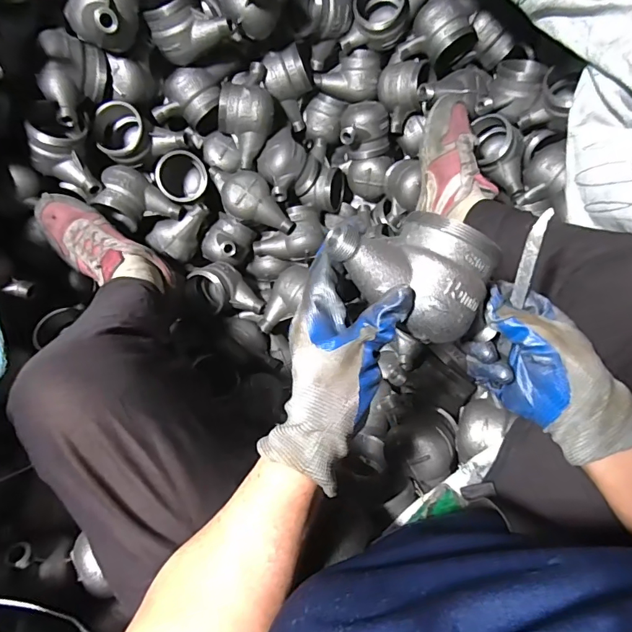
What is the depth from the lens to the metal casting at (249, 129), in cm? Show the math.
Edge pixels: (246, 85), (246, 169)
Real size parallel to the image plane ≈ 13.7 cm
Size in pixels = 169 − 85 = 84 px
Focal length ≈ 440 px
Depth = focal length × real size ÷ size in pixels = 440 × 13.7 ÷ 84 = 71.8 cm
